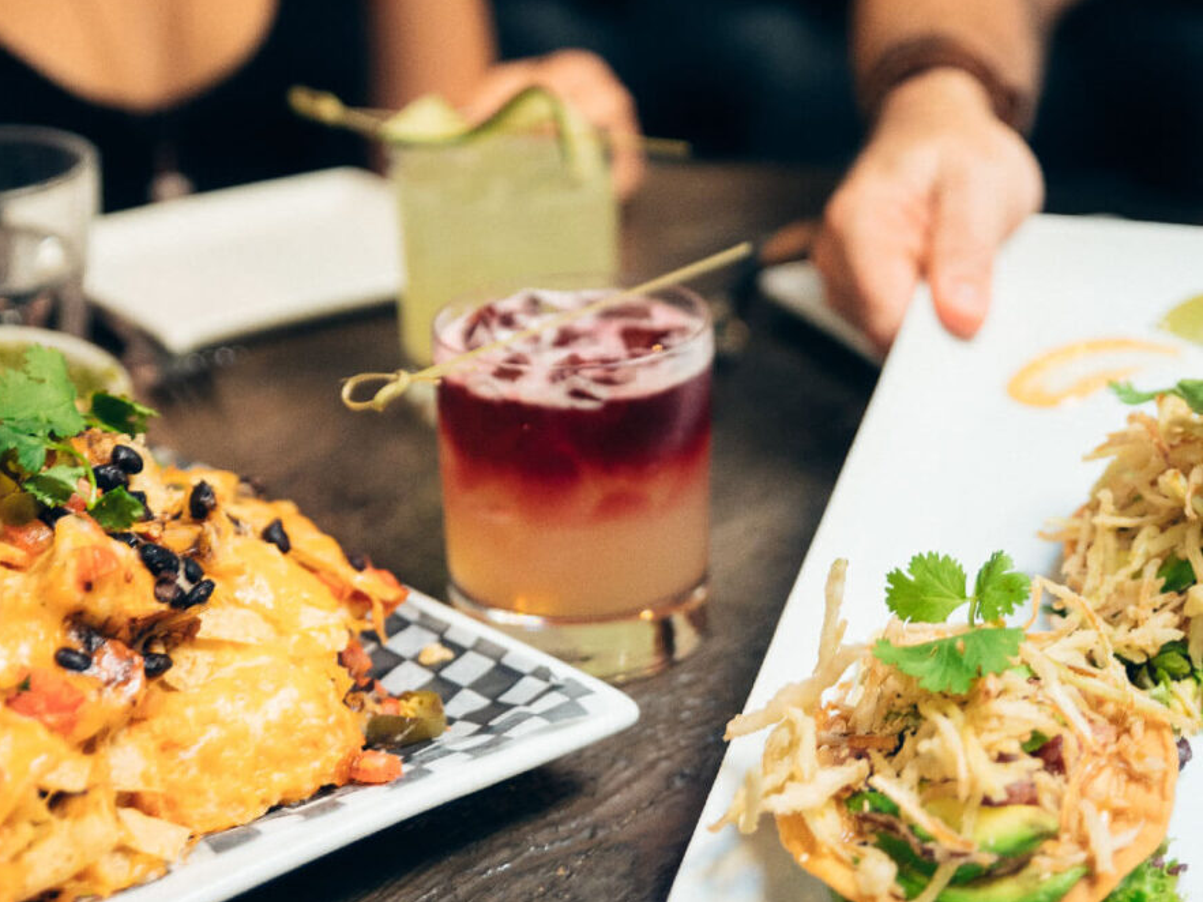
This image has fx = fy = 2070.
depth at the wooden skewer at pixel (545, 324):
56.0 centimetres
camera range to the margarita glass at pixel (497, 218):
75.6 centimetres
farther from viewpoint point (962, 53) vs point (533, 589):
point (962, 53)
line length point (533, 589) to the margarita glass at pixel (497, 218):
21.8 centimetres
